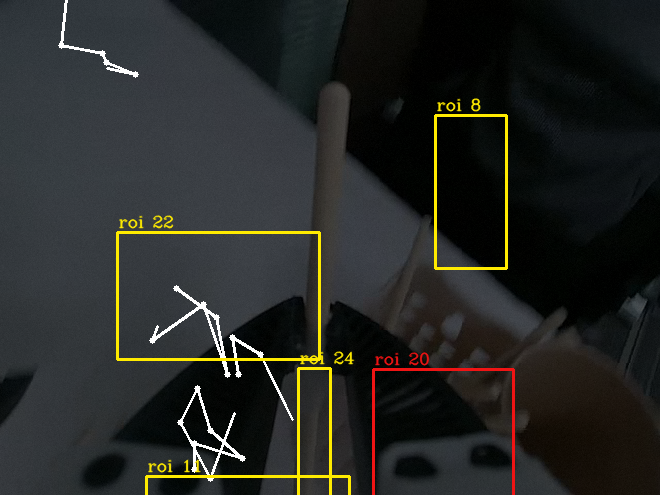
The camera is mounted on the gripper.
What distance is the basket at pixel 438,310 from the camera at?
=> about 27.7cm
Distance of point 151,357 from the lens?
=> about 33.4cm
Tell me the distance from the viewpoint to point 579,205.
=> about 69.3cm
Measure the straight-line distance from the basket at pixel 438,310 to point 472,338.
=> about 2.5cm
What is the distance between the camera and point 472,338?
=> about 26.9cm
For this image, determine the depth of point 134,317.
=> about 34.7cm
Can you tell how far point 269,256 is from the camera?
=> about 40.9cm
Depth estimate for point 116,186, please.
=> about 40.6cm
